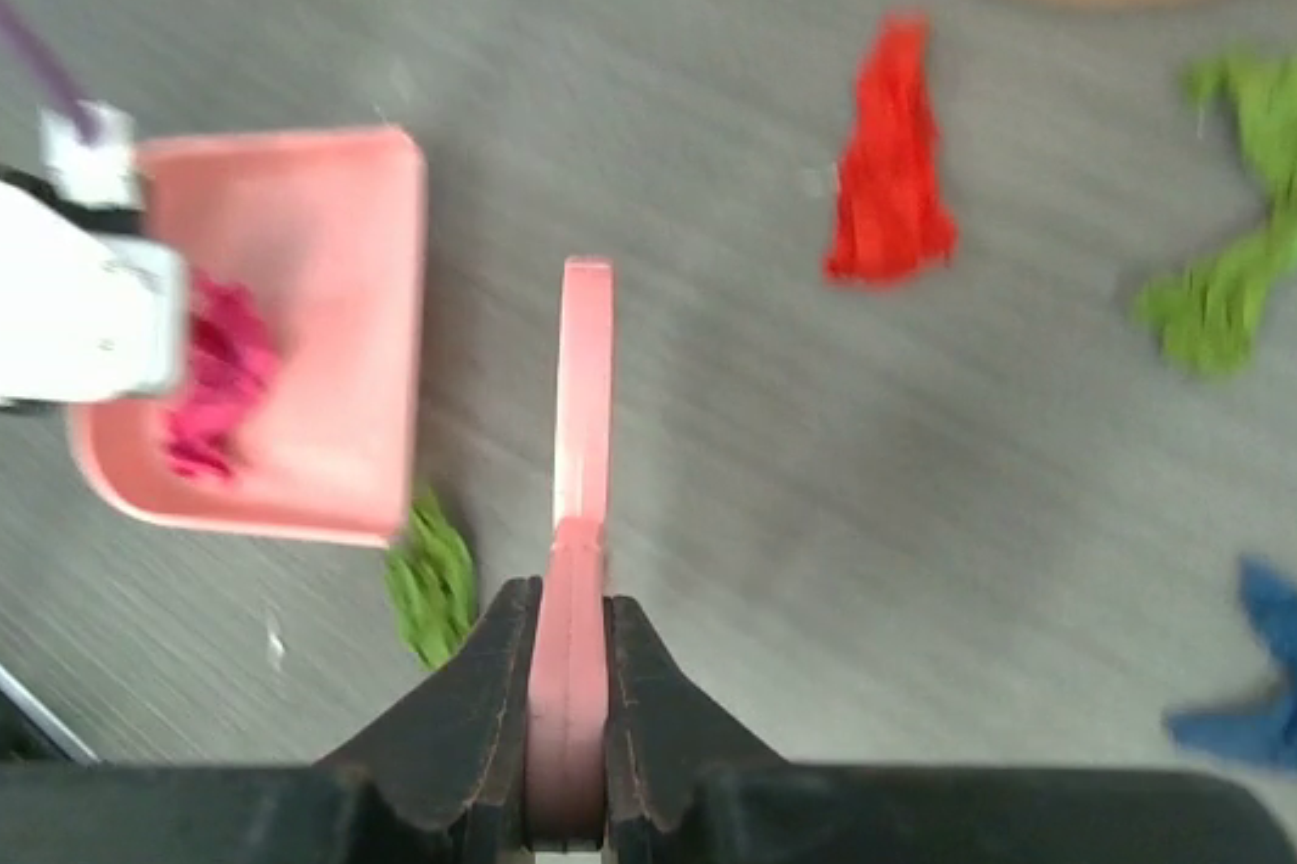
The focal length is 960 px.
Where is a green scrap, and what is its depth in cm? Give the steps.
Location: (1295, 105)
Edge pixels: (1221, 372), (1293, 57)
Size in the image = √((1293 - 1221)² + (372 - 57)²) = 323 px
True size ≈ 9.3 cm
Distance = focal length · true size / size in the image = 960 · 9.3 / 323 = 27.6 cm
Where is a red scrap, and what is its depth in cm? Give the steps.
Location: (894, 229)
Edge pixels: (886, 284), (919, 21)
Size in the image = √((919 - 886)² + (284 - 21)²) = 265 px
True size ≈ 8.8 cm
Distance = focal length · true size / size in the image = 960 · 8.8 / 265 = 31.9 cm
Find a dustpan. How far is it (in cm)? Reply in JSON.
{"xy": [310, 217], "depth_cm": 35.4}
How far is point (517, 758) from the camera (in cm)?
8.4
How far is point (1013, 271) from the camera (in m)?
0.315
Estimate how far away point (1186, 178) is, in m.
0.299
